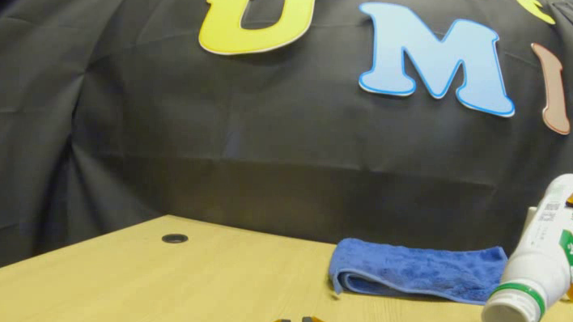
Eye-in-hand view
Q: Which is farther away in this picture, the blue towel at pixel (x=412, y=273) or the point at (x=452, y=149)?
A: The point at (x=452, y=149) is farther.
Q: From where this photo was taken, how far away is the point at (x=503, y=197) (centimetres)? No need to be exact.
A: Depth: 51 cm.
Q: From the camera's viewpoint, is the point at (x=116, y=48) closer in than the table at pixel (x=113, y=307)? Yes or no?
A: no
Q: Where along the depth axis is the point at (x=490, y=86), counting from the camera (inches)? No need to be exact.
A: I'd estimate 20 in.
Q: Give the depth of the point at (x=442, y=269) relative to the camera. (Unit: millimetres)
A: That's 381 mm.
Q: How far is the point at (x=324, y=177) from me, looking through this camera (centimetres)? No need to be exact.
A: About 62 cm.
